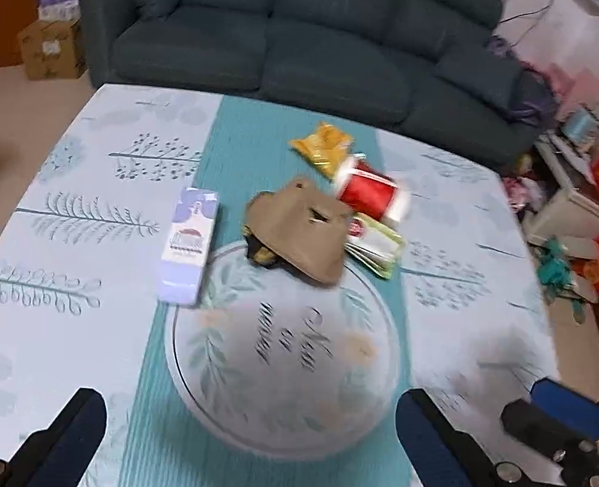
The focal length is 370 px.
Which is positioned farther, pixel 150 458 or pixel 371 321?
pixel 371 321

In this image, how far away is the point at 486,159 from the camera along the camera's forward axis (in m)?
1.522

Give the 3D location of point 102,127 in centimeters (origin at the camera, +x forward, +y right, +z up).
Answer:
(40.0, -23.9, 15.3)

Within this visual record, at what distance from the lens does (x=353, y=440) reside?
0.853 feet

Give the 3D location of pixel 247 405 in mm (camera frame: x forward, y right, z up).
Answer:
(256, -37, -121)

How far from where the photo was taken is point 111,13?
106.9 centimetres

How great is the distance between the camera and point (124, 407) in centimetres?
22.8

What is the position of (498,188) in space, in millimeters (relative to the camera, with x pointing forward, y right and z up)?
(555, 336, 100)

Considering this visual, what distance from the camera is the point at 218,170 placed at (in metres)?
0.397

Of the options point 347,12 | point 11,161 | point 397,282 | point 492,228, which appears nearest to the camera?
point 397,282

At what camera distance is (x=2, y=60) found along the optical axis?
1.501 metres

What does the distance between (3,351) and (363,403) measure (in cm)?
30.2

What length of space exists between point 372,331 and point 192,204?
0.644ft

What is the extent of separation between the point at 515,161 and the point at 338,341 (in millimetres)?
1700

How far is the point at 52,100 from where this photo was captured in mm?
1404

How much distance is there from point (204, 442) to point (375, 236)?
24.9 cm

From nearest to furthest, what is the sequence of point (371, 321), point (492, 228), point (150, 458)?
point (150, 458) < point (371, 321) < point (492, 228)

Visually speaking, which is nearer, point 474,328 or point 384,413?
point 384,413

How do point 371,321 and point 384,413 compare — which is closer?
point 384,413

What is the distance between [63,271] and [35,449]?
26.3cm

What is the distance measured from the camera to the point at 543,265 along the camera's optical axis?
4.991 feet

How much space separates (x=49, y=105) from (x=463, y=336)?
6.073 ft

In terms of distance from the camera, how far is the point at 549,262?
1.470 m
